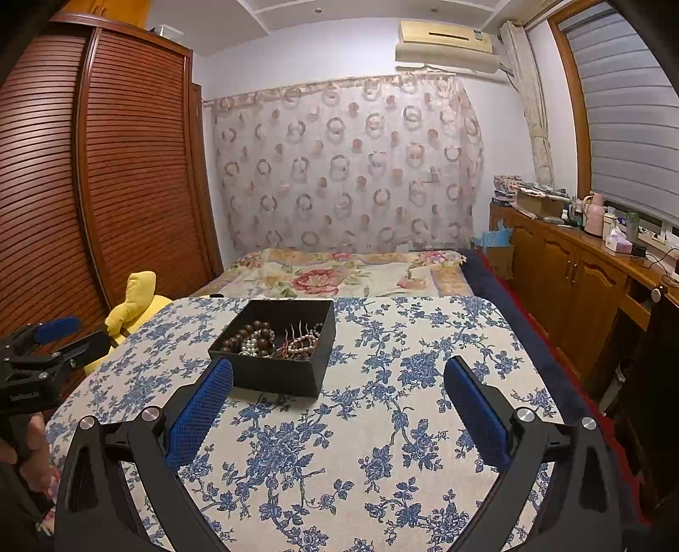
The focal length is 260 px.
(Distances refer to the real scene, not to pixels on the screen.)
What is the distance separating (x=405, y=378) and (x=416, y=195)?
1993 mm

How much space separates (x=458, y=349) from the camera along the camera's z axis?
1.053 ft

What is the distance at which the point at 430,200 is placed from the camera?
198.9 cm

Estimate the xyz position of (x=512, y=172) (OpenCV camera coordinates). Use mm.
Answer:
(1525, -999, 1763)

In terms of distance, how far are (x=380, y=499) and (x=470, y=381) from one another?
0.159 meters

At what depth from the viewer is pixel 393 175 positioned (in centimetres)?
196.4

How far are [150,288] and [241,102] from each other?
78.93 inches

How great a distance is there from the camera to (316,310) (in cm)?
36.5

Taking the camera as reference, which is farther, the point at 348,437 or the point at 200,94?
the point at 200,94

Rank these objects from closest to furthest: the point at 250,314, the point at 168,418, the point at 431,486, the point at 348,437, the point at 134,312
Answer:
the point at 168,418
the point at 431,486
the point at 348,437
the point at 250,314
the point at 134,312

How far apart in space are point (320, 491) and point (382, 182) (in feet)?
6.984

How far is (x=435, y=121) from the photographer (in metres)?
1.705

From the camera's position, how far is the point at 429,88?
158.4 centimetres

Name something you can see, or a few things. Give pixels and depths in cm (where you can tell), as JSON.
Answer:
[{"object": "wooden wardrobe", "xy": [85, 191]}, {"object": "box", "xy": [276, 376], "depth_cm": 26.6}, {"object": "wooden counter", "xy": [594, 272]}, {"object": "beads", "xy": [251, 333], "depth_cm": 34.8}]

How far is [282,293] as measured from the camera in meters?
1.156

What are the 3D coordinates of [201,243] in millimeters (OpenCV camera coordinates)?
(-776, -241, 1327)

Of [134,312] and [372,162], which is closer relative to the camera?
[134,312]

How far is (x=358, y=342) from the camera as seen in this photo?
14.29 inches
